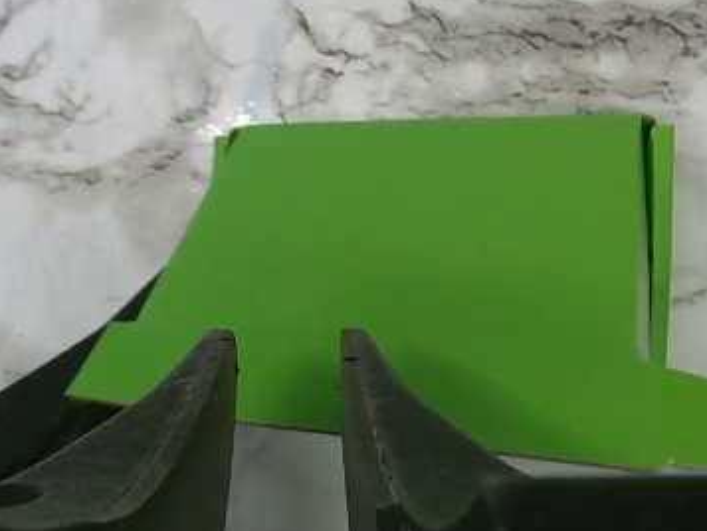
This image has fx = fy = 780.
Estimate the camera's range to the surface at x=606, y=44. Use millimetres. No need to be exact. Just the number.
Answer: 231
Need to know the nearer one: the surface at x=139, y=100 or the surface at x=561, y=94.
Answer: surface at x=561, y=94
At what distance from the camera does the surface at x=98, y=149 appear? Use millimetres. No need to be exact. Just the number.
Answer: 288
